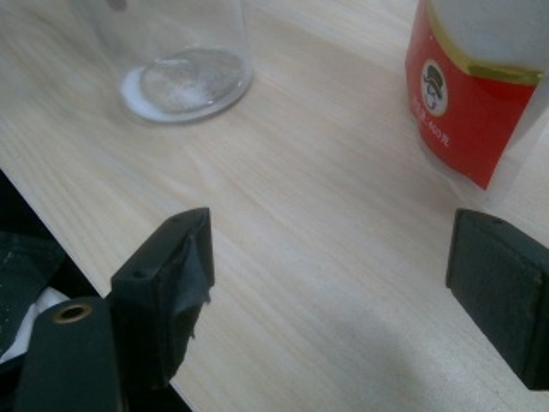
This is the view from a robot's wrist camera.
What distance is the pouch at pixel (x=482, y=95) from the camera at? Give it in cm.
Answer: 12.1
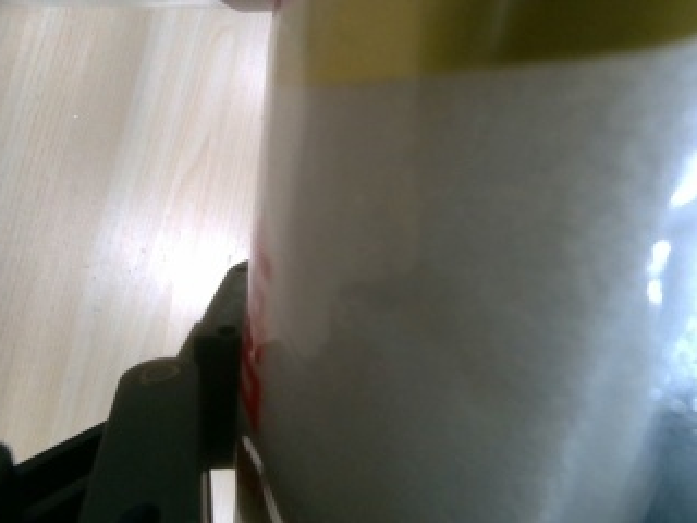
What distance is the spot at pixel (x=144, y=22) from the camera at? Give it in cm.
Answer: 20.9
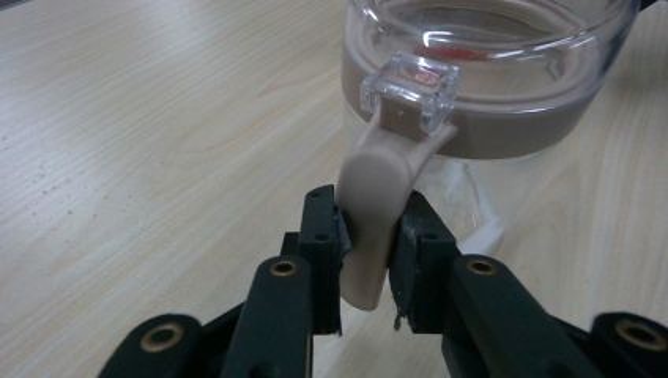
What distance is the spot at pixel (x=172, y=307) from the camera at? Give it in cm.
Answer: 15.3
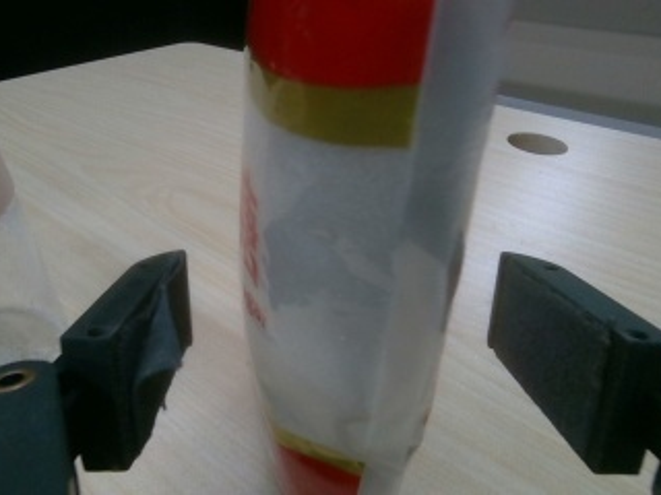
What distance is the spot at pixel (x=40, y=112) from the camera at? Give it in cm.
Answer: 43.4
